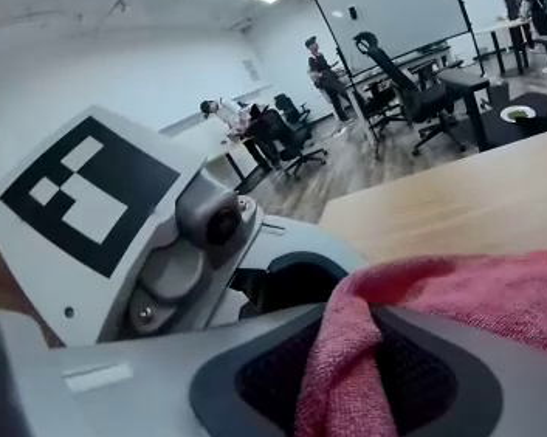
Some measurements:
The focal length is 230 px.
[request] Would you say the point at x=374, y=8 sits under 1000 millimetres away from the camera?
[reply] No
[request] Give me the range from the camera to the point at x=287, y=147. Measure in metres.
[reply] 2.892 metres
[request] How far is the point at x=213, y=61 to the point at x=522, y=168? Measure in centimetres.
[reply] 557.2 centimetres
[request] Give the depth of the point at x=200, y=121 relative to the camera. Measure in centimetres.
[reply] 405.3 centimetres
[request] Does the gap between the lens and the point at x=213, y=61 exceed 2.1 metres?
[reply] Yes
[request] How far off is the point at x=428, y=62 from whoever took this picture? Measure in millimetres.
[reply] 1628 millimetres
